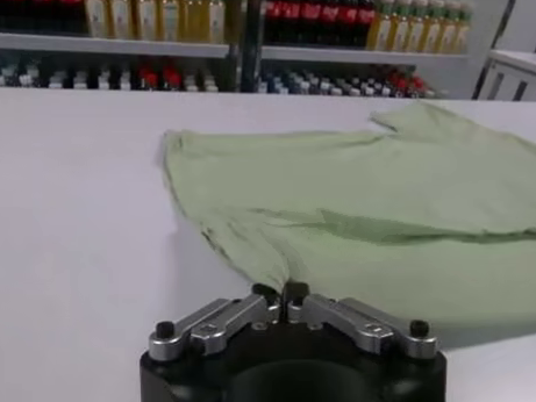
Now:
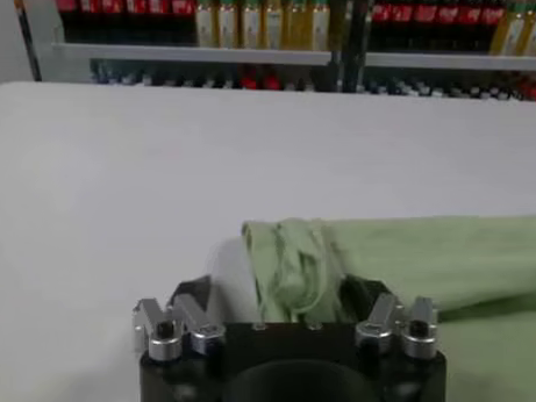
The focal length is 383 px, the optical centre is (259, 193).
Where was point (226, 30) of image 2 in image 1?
[120, 21]
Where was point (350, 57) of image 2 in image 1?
[247, 50]
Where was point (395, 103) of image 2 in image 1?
[296, 102]
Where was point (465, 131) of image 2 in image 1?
[354, 127]
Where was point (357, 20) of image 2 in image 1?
[252, 15]
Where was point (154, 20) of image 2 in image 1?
[36, 6]
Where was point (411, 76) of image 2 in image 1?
[302, 68]
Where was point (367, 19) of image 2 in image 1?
[261, 14]
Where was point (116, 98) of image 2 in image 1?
[21, 102]
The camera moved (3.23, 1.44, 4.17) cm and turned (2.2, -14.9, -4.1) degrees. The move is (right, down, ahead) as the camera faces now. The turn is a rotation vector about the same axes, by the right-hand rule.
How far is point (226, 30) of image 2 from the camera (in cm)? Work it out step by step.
Match in image 1: (120, 21)
Lens distortion: small
Corrected for the turn = (120, 21) rotated by (-2.2, 14.9, 4.1) degrees = (237, 41)
Shift in x = 237 − 226 = 11 px
Pixels from centre = 237 − 259 = -22 px
Depth = (focal length × move right − pixels from centre × move ahead) ÷ shift = (383 × 3.23 − (-22) × 4.17) ÷ 11 = (1237.09 − (-91.74)) ÷ 11 = 1328.83 ÷ 11 = 120.8 cm
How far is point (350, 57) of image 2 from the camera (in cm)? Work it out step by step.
Match in image 1: (247, 50)
Lens distortion: small
Corrected for the turn = (247, 50) rotated by (-2.2, 14.9, 4.1) degrees = (358, 66)
Shift in y = 66 − 57 = 9 px, too small to triangulate
Depth ≈ 115.6 cm
